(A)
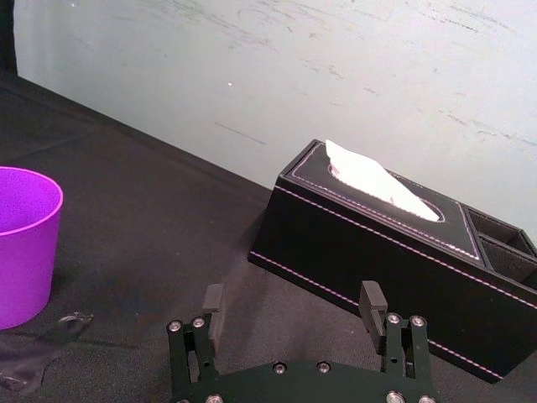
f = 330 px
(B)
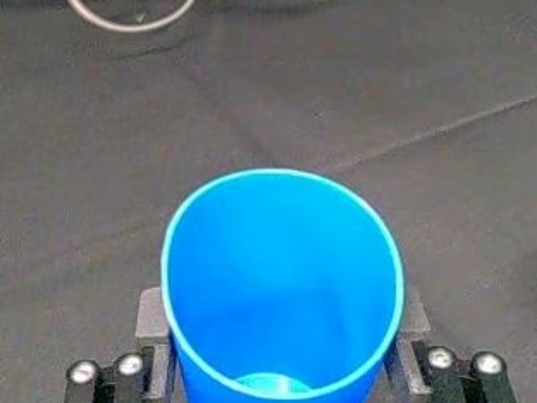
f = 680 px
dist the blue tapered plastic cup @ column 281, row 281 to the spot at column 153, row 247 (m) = 0.108
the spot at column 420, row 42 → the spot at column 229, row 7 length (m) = 0.129
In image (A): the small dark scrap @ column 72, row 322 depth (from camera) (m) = 0.212
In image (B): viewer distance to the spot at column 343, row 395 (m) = 0.158
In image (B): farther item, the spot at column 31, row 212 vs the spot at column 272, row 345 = spot at column 31, row 212
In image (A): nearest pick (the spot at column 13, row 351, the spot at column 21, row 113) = spot at column 13, row 351
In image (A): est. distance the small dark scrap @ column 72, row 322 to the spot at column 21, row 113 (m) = 0.330
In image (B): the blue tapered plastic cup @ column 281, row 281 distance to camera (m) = 0.199
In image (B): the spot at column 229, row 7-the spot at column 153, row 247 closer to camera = spot at column 153, row 247
